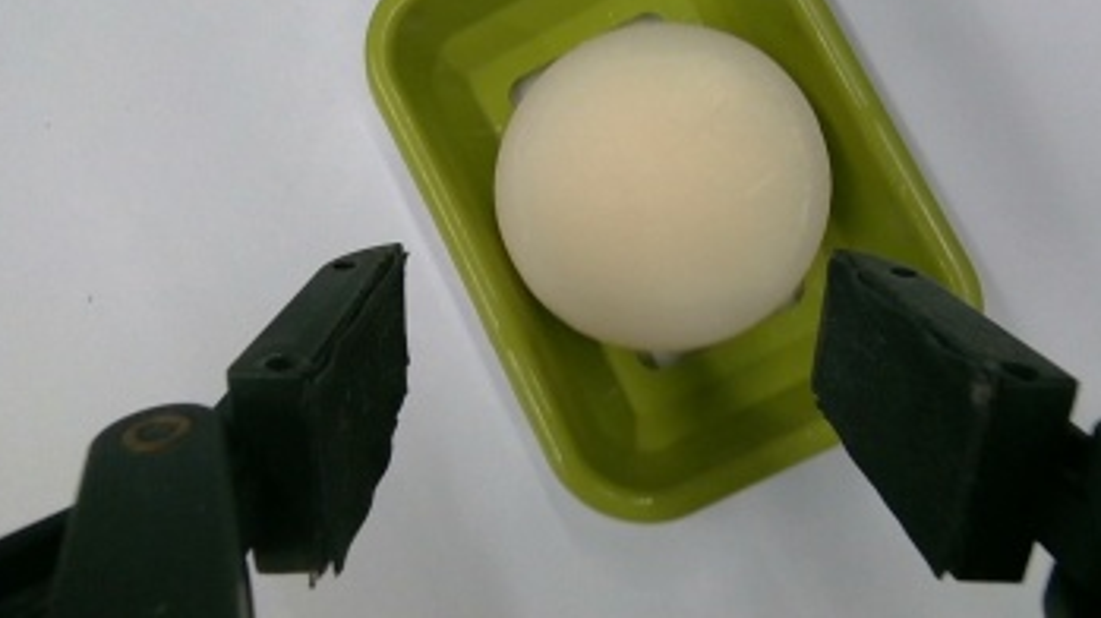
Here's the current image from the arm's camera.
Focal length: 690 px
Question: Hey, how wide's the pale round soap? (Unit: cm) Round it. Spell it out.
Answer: Six centimetres.

